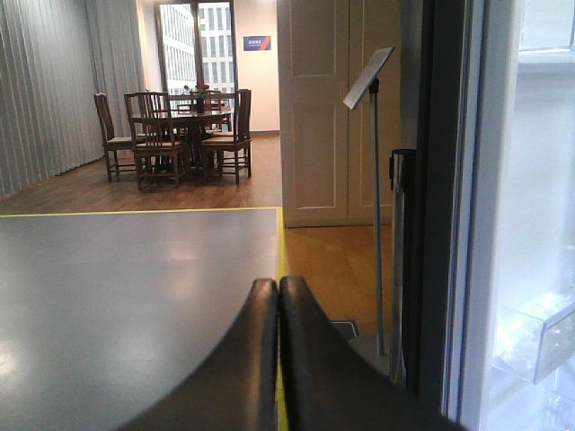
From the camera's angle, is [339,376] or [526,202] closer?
[339,376]

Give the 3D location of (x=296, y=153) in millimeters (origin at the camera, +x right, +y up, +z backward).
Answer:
(149, 318, -3400)

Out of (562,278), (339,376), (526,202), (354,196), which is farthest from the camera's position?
(354,196)

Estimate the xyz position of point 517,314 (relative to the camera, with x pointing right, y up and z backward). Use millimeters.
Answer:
(354, -175, -657)

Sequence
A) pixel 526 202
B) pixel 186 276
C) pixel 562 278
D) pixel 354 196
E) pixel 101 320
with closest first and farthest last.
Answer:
1. pixel 526 202
2. pixel 562 278
3. pixel 101 320
4. pixel 186 276
5. pixel 354 196

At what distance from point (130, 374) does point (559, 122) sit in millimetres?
1695

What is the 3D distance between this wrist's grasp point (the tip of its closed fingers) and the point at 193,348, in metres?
1.927

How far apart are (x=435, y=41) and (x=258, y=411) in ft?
1.752

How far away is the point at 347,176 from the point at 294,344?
132.84 inches

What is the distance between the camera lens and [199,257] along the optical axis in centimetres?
294.3

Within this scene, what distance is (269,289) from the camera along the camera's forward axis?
0.353ft

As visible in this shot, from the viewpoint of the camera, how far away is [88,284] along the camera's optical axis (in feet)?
8.575

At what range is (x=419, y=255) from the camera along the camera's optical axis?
0.602m

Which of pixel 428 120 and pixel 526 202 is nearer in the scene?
pixel 428 120

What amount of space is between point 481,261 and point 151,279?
2352mm

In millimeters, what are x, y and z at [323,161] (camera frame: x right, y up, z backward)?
(362, 262, -3397)

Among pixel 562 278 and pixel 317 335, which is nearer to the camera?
pixel 317 335

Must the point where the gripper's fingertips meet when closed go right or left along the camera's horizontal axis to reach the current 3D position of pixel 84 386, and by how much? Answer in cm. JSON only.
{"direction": "left", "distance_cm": 72.7}

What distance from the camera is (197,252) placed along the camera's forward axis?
302.0 centimetres

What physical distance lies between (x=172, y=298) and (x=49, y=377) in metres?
0.720

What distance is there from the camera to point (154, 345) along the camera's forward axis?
1.947 metres

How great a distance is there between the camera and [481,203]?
20.66 inches

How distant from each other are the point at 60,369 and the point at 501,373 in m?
1.769

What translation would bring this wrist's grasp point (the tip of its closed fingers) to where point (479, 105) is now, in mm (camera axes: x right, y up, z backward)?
(230, 132, -389)

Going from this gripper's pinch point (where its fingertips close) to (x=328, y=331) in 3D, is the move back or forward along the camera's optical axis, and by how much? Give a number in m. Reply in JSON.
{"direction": "back", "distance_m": 0.032}

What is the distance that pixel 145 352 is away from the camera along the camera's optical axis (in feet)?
6.244

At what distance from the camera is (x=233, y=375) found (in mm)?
72
